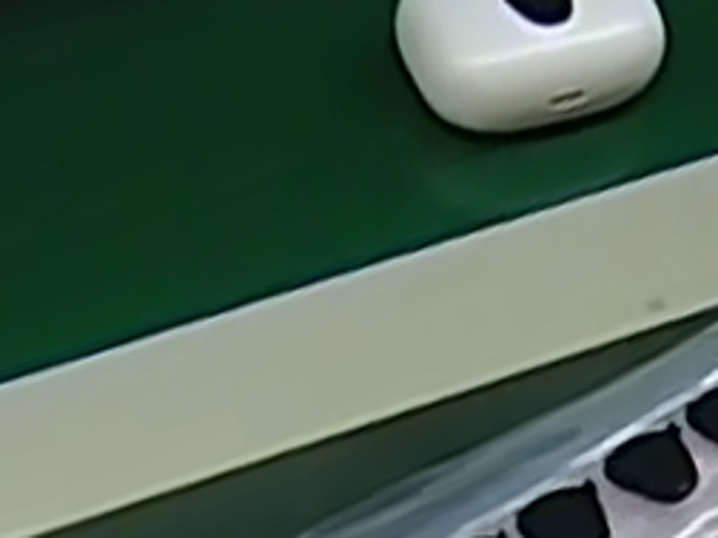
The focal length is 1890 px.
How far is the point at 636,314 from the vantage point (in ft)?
1.33

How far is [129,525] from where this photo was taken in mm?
374

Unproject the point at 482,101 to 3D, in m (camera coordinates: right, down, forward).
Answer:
(0.029, -0.039, 0.441)

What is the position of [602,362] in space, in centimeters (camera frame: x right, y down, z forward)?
(4.9, 1.9, 38.6)

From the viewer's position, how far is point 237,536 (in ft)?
1.20

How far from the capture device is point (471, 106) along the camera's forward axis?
1.453 feet

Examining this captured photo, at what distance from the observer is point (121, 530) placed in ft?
1.23

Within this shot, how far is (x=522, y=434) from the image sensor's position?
0.37 metres

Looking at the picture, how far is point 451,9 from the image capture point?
444mm

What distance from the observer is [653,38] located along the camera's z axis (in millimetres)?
445

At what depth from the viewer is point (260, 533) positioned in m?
0.36
